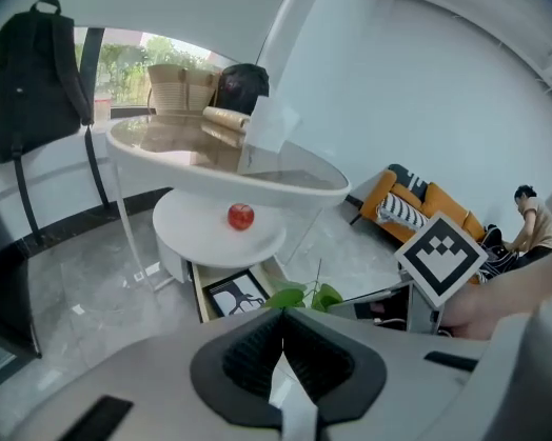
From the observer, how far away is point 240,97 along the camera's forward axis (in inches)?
25.99

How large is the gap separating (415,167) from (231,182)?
6.613 feet

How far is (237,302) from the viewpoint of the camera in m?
0.399

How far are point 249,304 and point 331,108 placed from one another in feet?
6.715

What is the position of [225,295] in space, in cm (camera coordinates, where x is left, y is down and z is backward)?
(13.9, 20.4, -40.4)

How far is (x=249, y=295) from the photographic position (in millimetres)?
428

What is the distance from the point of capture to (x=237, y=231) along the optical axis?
483 millimetres

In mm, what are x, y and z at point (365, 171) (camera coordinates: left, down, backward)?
(-1027, -586, -1676)

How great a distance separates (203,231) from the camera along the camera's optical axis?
43.8cm

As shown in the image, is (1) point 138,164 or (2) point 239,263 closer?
(1) point 138,164

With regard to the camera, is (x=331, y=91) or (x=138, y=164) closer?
(x=138, y=164)

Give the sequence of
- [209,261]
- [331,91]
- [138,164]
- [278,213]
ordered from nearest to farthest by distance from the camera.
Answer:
[138,164] → [209,261] → [278,213] → [331,91]

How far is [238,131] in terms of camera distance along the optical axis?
440 millimetres

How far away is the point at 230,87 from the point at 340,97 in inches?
57.48

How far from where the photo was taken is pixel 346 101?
1.478 metres

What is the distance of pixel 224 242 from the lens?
42.9 cm

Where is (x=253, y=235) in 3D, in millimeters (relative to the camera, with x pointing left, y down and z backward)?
(70, 45, -488)

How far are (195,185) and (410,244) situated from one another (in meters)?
0.225

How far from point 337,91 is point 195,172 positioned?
2.079m

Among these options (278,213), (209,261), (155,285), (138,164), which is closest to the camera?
(138,164)

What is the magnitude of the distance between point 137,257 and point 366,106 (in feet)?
7.103

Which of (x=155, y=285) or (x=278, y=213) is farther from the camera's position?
(x=278, y=213)

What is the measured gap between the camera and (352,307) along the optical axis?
16.0cm
